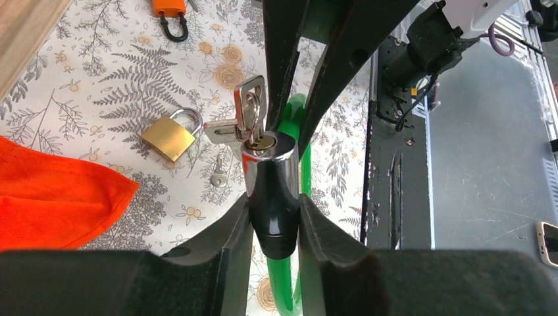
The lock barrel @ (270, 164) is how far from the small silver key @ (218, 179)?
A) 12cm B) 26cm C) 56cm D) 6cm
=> B) 26cm
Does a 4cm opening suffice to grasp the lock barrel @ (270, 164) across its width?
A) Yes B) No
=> A) Yes
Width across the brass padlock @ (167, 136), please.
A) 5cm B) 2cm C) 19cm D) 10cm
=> A) 5cm
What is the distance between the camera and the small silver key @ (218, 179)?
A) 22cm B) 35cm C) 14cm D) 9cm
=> B) 35cm
